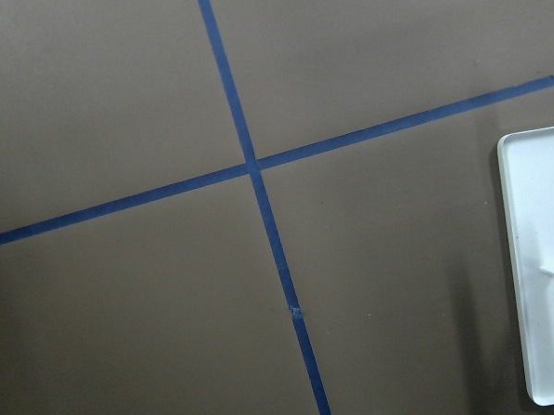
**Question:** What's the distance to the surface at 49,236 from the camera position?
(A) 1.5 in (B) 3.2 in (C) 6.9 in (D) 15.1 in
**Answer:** D

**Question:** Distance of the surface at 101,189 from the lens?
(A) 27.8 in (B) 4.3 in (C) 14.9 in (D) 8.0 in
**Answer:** C

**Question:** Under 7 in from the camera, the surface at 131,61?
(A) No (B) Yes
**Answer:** A

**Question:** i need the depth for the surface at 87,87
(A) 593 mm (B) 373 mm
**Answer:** B

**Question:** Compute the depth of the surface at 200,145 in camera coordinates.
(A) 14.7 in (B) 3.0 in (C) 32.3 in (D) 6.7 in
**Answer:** A

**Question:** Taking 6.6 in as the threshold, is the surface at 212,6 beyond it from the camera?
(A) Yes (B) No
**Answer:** A

